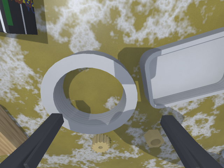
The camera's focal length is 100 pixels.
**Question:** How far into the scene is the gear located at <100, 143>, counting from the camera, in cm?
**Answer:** 15.0 centimeters.

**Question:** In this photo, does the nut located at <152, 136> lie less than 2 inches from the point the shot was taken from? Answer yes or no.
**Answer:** No.

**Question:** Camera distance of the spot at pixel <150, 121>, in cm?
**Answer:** 15.3 centimeters.

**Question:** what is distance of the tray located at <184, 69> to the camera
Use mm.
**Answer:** 114 millimeters.

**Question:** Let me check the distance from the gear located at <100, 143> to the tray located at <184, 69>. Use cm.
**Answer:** 15.4 centimeters.

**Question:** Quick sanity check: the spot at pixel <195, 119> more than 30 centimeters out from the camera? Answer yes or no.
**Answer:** No.

